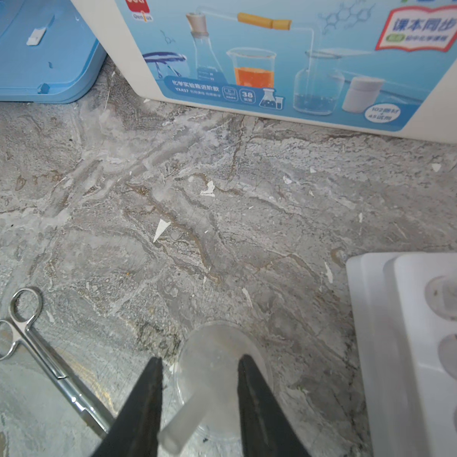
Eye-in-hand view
Prompt: If this image were split down the middle into two tiles, which tile would lack the scissors, right or left?
A) left
B) right
Response: B)

Prompt: Scanning the picture left to right like English text, which would you reach first, the white cap at column 363, row 83 or the scissors?
A) the scissors
B) the white cap
Response: A)

Prompt: From the camera's view, to sweep the white cap at column 363, row 83 away from the gripper, do you sweep to the left?
A) yes
B) no
Response: B)

